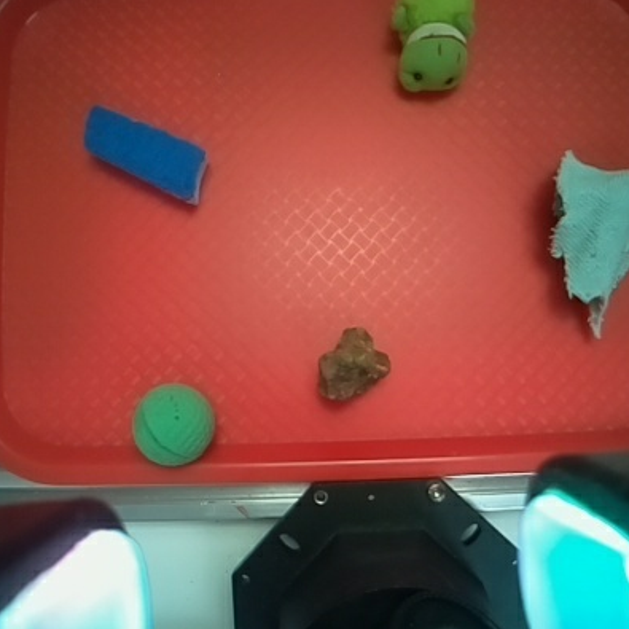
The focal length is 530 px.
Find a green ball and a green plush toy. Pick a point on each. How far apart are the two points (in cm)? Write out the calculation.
Green ball: at (175, 424), depth ≈ 25.3 cm
Green plush toy: at (433, 32), depth ≈ 26.1 cm
Gap across the image ≈ 23.5 cm
Depth gap = 26.1 − 25.3 = 0.8 cm
Total distance = √(gap across the image² + depth gap²) = √(23.5² + 0.8²) = 23.5 cm
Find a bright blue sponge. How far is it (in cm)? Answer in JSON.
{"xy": [145, 153], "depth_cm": 27.2}
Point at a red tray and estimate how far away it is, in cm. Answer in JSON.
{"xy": [15, 437], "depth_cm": 27.2}
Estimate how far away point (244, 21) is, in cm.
29.2
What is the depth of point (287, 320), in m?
0.286
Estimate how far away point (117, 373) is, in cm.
28.2
